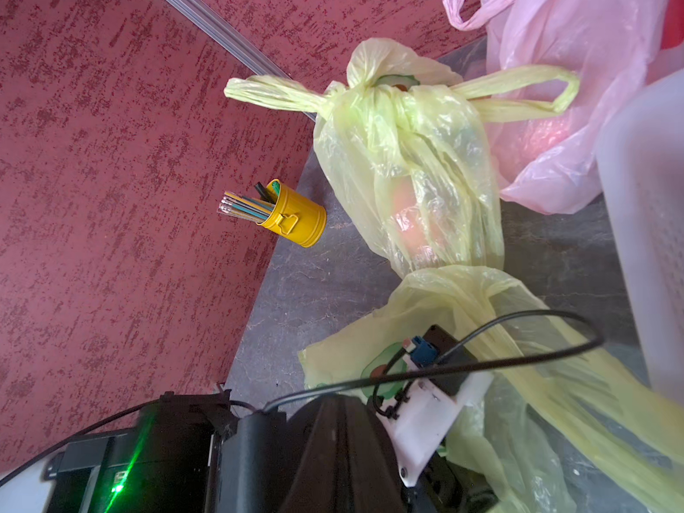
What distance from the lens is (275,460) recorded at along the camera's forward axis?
121 mm

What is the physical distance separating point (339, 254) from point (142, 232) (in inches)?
16.62

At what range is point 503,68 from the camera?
0.754 ft

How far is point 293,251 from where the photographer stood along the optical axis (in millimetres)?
664

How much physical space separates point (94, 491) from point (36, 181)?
590 mm

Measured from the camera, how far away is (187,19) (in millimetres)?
610

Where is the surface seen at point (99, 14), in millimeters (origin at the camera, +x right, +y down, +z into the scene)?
(-452, -420, 524)

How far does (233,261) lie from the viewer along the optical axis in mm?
729

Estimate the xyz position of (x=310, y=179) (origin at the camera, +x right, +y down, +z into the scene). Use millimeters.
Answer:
(-78, -179, 720)

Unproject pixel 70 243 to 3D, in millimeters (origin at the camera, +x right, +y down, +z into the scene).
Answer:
(-509, -23, 536)

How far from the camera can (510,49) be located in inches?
8.74

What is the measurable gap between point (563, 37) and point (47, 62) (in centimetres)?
74.7

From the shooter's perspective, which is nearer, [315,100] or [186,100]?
[315,100]

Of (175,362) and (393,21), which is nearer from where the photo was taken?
(393,21)

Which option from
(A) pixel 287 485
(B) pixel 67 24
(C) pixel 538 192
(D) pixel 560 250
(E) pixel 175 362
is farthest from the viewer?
(E) pixel 175 362

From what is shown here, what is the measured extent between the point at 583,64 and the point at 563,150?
0.054 meters

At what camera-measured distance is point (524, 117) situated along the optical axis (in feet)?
0.726

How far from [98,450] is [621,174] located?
33.8 cm

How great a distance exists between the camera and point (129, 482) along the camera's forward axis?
0.143 meters

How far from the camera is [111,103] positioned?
0.548 meters

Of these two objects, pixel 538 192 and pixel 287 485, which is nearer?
pixel 287 485

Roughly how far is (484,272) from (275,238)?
2.116 ft

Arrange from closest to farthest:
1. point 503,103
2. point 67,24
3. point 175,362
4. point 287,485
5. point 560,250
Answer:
1. point 287,485
2. point 503,103
3. point 560,250
4. point 67,24
5. point 175,362
